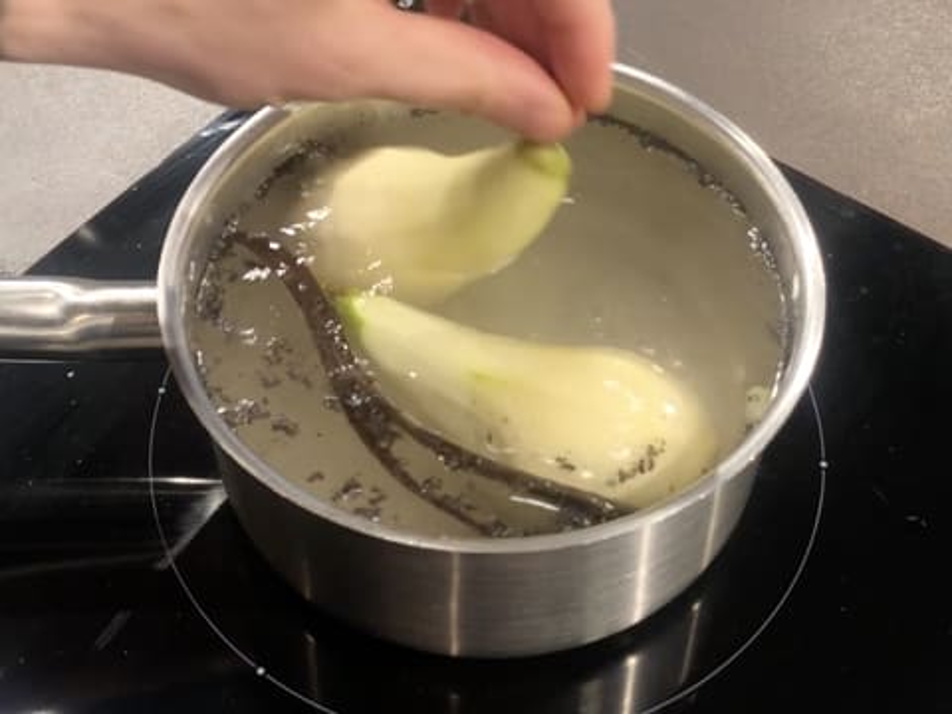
Prompt: Camera-to-peeled pear near (538, 401) range, in centimeters? Number only.
Response: 46.2

Prompt: Camera-to-spot at pixel (28, 320) range, in centimeters? Number only.
Response: 48.4

Prompt: Camera-to-spot at pixel (447, 143) range, in centimeters? Number only.
Response: 51.8

Prompt: Camera-to-spot at pixel (88, 595) range, in centimeters? Number only.
Response: 48.6

Prompt: Camera-to-spot at pixel (125, 110) range, in centimeters? Number only.
Response: 63.2

